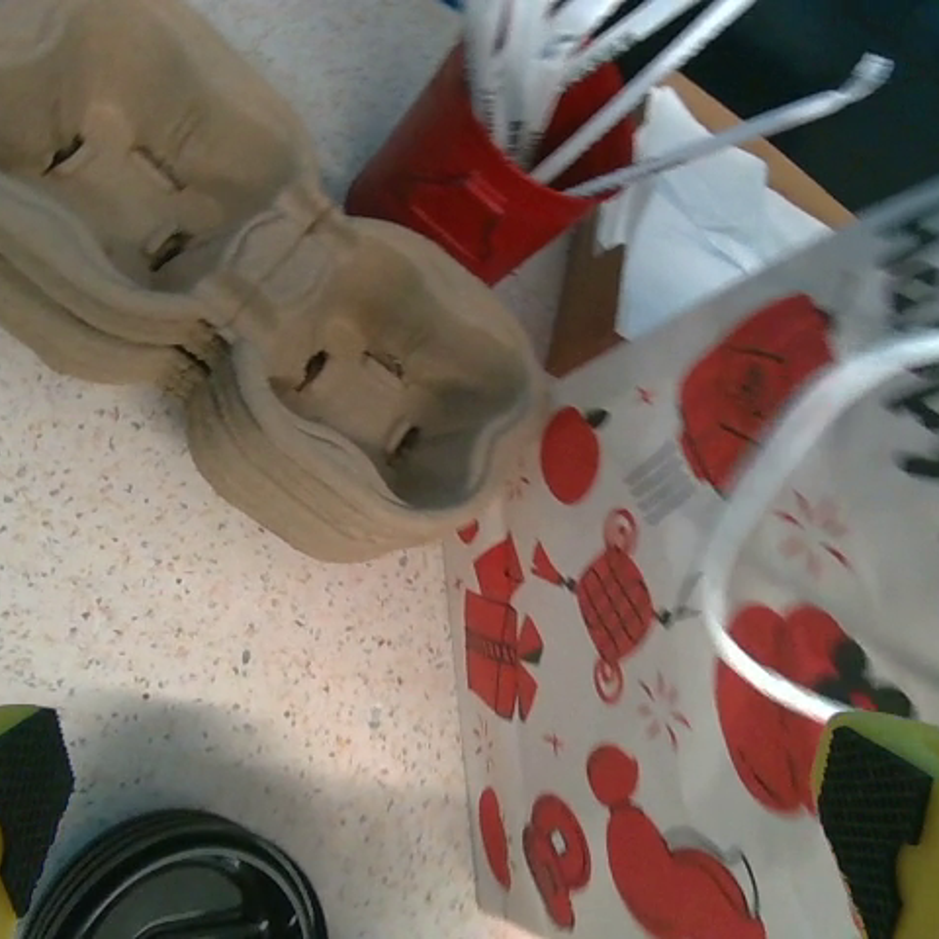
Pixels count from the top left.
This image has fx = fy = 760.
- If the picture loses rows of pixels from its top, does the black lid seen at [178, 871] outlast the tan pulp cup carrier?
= yes
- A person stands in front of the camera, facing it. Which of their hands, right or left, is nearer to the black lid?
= right
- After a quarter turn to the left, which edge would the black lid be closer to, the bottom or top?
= bottom
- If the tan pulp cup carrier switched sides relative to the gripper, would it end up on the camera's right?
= yes
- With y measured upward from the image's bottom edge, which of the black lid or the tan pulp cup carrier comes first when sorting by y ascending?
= the black lid
